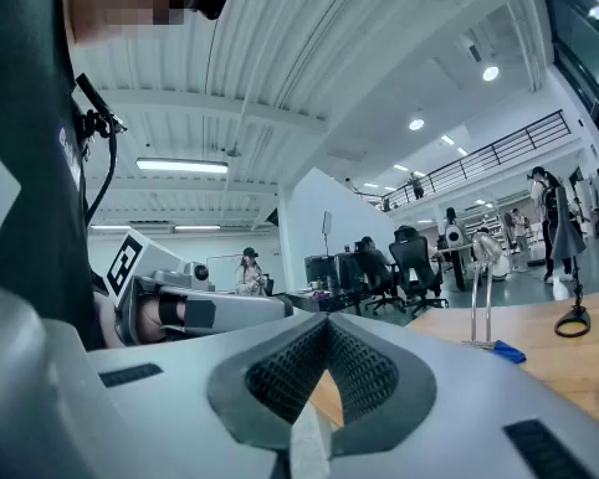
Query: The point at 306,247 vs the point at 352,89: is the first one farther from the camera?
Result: Yes
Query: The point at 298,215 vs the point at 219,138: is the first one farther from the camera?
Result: Yes
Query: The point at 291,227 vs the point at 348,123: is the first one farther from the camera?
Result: Yes
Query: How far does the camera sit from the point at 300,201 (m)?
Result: Roughly 3.55 m from the viewpoint.
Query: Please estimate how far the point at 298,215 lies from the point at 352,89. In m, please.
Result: Approximately 2.29 m.
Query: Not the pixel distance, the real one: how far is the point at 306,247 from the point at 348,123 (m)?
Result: About 2.22 m.
